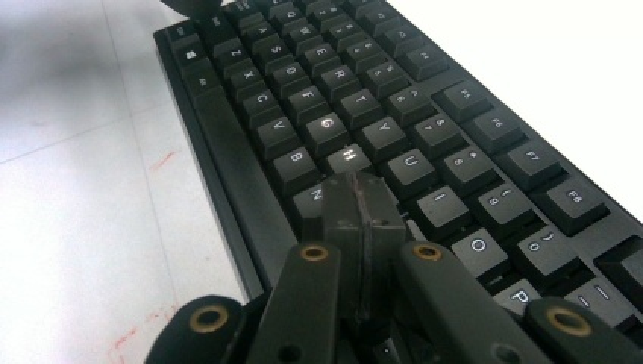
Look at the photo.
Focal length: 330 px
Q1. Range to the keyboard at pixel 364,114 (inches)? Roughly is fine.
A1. Maybe 6 inches.

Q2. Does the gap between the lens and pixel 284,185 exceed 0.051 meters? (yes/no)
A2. Yes.

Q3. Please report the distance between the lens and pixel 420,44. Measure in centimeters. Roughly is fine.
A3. 16 centimeters, roughly.

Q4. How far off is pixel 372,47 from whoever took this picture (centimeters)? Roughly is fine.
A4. 16 centimeters or so.

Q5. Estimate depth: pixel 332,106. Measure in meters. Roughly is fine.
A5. Roughly 0.15 meters from the viewpoint.

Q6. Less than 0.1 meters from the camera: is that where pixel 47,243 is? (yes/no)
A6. No.

